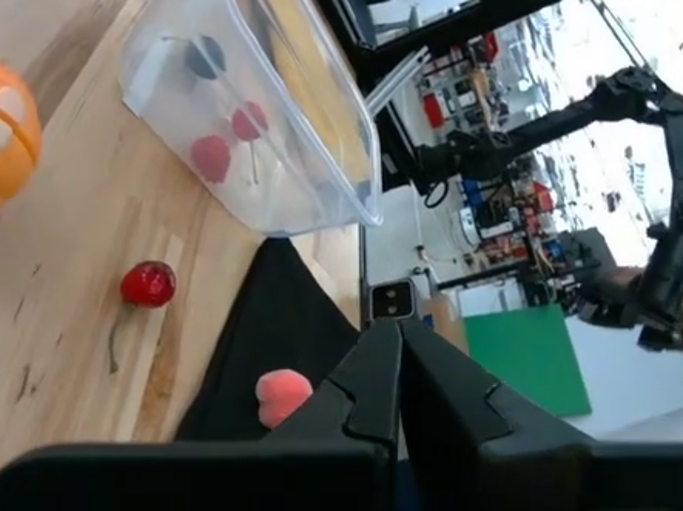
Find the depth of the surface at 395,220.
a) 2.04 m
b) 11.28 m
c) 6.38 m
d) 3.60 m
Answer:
d
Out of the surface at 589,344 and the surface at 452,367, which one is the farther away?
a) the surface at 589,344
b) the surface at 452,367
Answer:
a
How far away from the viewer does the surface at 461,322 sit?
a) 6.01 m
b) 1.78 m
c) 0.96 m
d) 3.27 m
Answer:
d
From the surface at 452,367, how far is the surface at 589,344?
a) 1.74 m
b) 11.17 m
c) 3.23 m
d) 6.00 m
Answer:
c
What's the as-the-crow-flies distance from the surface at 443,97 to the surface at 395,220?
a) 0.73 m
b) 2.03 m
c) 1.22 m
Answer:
b
